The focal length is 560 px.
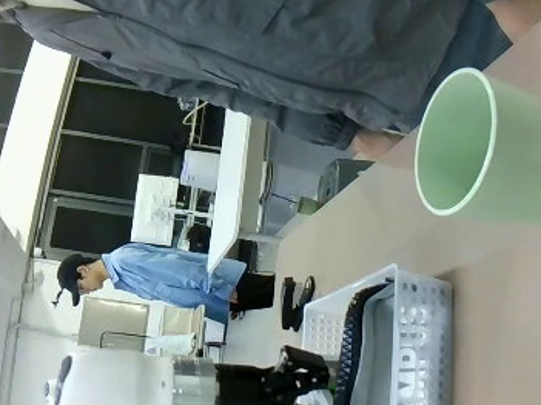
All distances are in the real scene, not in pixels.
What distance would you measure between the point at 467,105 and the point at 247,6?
316 millimetres

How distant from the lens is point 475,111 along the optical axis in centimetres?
33.1

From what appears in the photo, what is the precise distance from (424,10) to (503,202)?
365 mm

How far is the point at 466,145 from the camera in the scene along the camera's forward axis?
1.120 ft

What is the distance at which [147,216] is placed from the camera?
469.6cm

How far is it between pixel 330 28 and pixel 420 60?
11.5 centimetres

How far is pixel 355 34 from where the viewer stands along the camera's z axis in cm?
59.4

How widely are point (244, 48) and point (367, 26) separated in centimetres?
13.7

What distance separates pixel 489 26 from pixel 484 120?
0.326 m

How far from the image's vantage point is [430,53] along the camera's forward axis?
0.618 meters

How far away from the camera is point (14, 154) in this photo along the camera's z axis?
5.004 meters

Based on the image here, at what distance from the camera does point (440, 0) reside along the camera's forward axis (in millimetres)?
583

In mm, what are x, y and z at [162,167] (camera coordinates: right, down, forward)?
(-1057, -360, 5464)

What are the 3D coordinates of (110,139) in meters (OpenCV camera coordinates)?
(-1.578, -0.648, 5.407)

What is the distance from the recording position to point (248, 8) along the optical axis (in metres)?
0.572

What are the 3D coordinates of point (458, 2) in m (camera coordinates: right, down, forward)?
(0.210, -0.229, 0.586)

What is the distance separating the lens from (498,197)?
290mm
